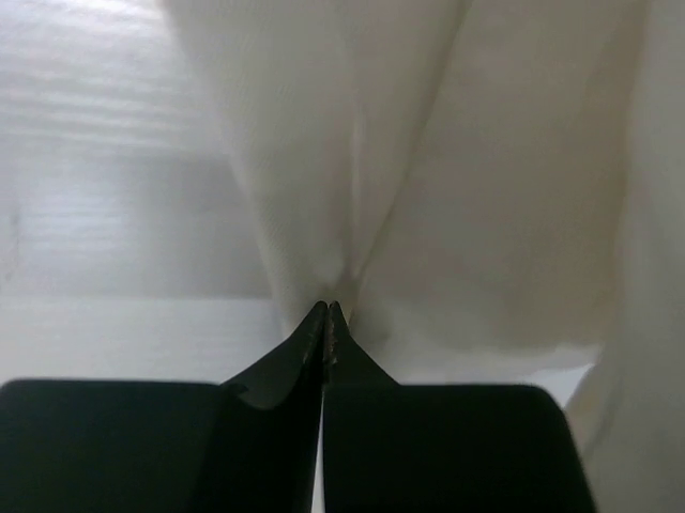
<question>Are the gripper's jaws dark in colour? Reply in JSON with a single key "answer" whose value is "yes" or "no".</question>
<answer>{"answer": "yes"}</answer>
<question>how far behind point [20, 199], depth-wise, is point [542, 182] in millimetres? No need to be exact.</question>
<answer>33</answer>
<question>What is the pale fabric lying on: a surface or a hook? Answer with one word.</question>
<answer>Surface</answer>
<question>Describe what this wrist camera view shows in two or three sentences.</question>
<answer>A piece of cream or off-white fabric with soft folds fills the middle and right of the view. It lies over a pale, slightly shiny surface that shows on the left. The two dark jaws of a gripper come in from the bottom, with their pointed tips together at the fabric.</answer>
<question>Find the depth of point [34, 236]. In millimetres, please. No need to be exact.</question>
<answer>119</answer>
